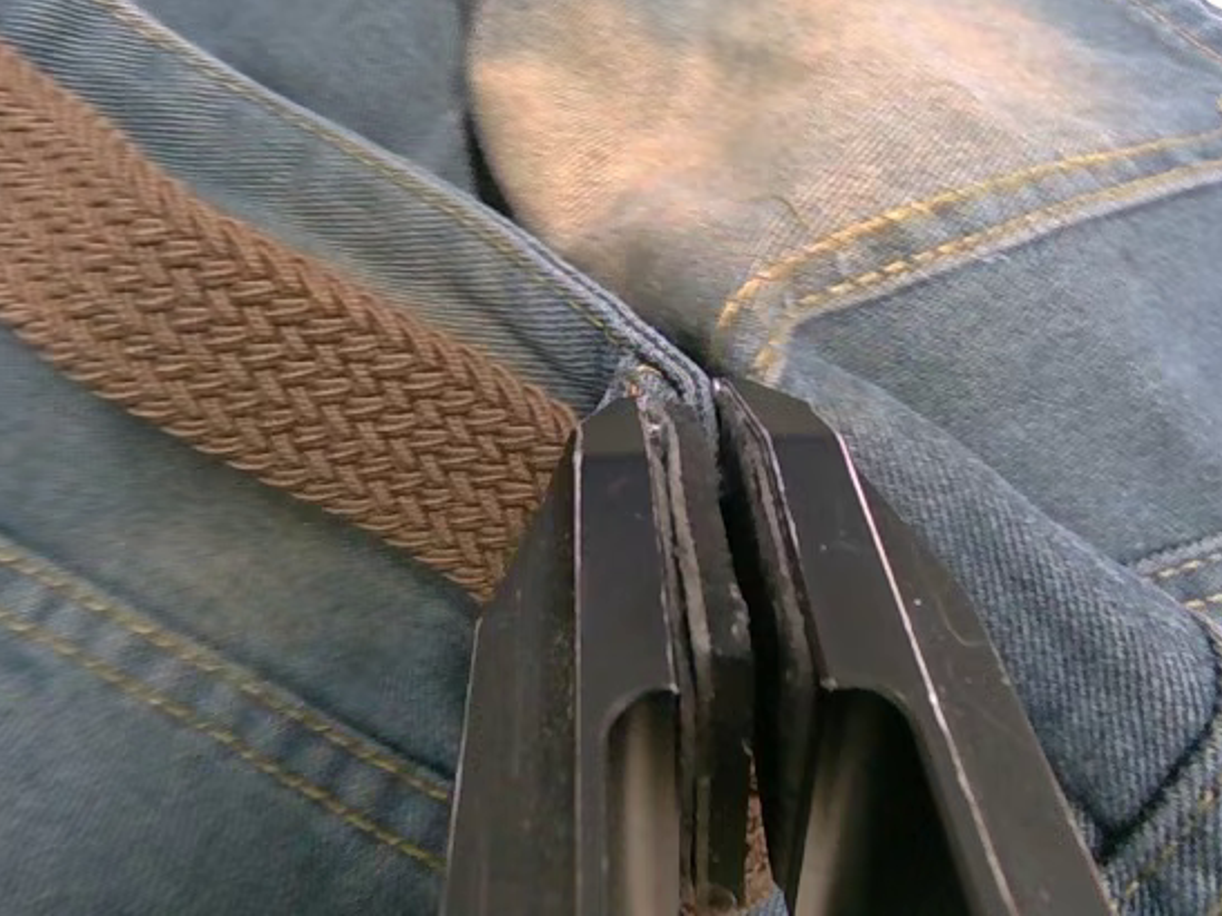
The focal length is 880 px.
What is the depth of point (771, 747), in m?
0.063
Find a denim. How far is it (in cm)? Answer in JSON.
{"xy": [881, 128], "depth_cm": 11.7}
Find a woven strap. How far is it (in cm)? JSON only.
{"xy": [175, 311], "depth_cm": 9.7}
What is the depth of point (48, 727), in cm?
8.7
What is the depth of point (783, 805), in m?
0.063
